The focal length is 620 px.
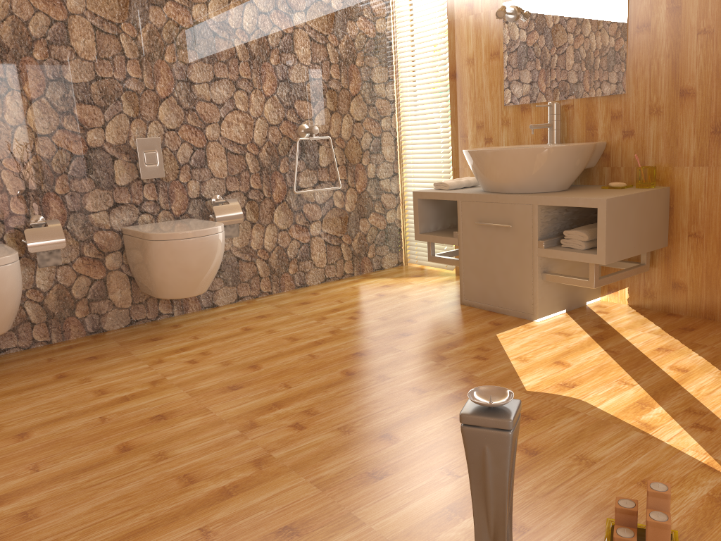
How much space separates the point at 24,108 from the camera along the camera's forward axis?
2.76 m

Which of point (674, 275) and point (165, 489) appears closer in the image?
point (165, 489)

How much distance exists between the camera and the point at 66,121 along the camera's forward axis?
2.87 metres

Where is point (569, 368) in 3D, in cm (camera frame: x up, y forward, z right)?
(-35, 227, 76)

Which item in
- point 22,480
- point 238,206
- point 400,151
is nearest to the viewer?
point 22,480

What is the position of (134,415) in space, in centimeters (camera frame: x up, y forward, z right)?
(-49, 210, -76)

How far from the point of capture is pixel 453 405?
2020 millimetres

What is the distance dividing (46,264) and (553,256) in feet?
7.31

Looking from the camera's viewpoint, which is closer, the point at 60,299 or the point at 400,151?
the point at 60,299

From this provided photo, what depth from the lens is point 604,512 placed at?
1.41 m

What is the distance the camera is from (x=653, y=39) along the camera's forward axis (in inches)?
106

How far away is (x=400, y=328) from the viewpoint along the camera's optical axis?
2865 millimetres

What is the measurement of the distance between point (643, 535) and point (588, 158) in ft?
6.19

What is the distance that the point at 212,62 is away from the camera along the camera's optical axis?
325 cm

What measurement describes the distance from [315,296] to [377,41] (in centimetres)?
164

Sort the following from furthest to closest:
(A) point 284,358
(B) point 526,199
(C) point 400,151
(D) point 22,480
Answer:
(C) point 400,151
(B) point 526,199
(A) point 284,358
(D) point 22,480

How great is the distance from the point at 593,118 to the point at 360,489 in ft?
7.21

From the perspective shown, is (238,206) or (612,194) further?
(238,206)

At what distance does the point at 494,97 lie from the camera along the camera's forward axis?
3421 mm

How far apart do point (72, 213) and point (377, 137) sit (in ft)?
6.15

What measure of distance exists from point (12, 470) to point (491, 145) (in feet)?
9.01

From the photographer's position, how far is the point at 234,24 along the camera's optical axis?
330 cm

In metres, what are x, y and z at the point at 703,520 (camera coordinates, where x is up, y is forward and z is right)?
(-0.55, 1.36, 0.75)
